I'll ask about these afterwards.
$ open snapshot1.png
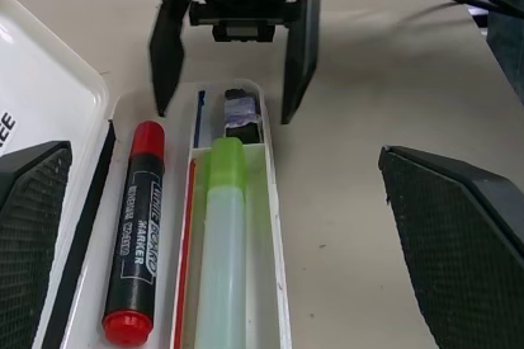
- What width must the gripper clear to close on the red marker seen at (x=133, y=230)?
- 1.7cm
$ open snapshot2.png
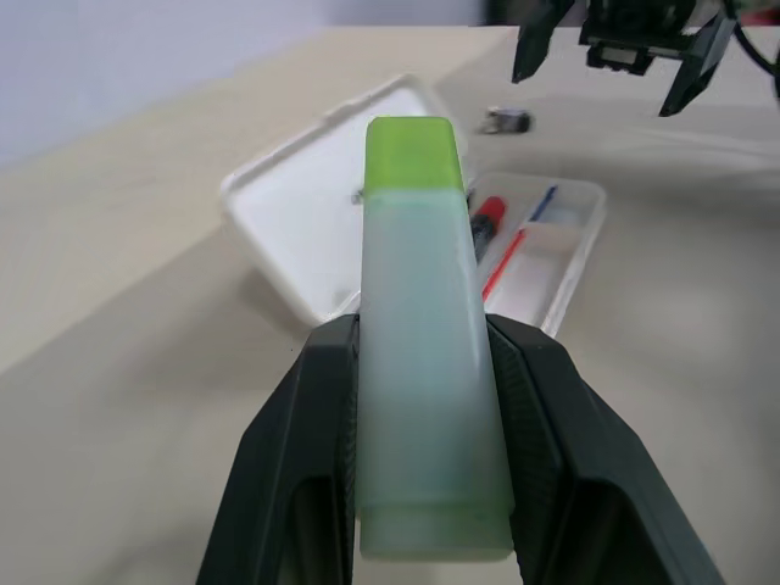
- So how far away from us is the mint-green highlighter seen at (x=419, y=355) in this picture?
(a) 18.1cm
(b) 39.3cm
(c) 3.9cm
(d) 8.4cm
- d
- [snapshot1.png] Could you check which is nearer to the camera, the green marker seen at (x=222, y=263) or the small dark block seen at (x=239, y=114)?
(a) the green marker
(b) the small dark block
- a
